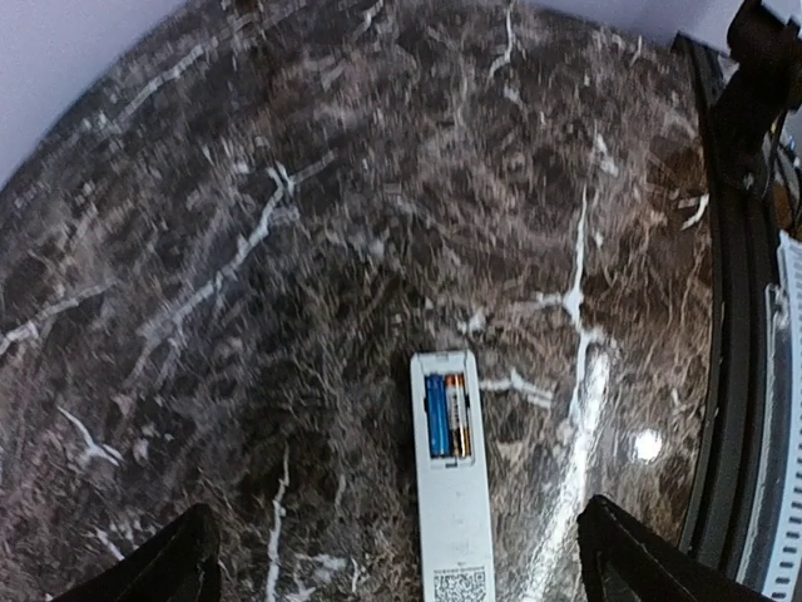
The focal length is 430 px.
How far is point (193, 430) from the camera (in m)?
0.234
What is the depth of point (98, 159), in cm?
34.4
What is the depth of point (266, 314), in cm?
26.5
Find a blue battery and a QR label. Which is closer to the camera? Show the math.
Blue battery: at (435, 383), depth ≈ 22.3 cm
QR label: at (460, 583), depth ≈ 17.6 cm
Depths: 17.6 < 22.3
Answer: QR label
